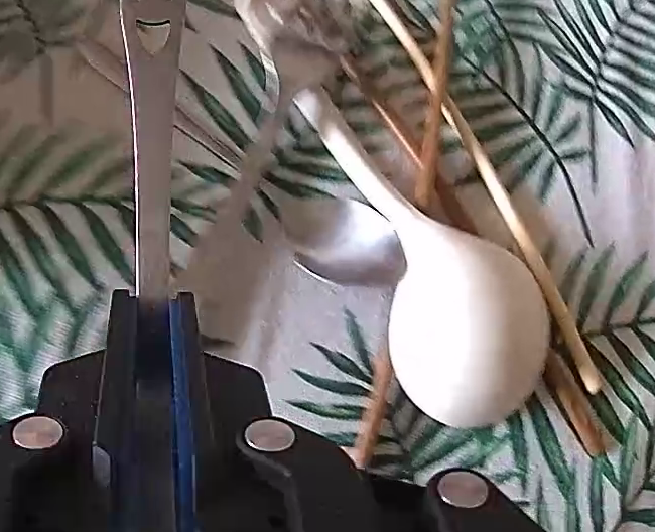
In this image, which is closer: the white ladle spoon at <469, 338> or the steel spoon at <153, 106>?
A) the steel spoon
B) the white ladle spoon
A) the steel spoon
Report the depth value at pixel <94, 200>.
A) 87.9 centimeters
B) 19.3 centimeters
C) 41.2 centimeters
B) 19.3 centimeters
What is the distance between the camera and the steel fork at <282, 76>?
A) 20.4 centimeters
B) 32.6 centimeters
A) 20.4 centimeters
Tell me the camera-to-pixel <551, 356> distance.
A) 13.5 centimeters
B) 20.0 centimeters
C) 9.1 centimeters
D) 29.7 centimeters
B) 20.0 centimeters
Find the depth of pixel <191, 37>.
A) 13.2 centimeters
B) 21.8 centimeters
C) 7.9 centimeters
B) 21.8 centimeters
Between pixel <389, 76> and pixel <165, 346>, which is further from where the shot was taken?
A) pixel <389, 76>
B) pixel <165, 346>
A) pixel <389, 76>
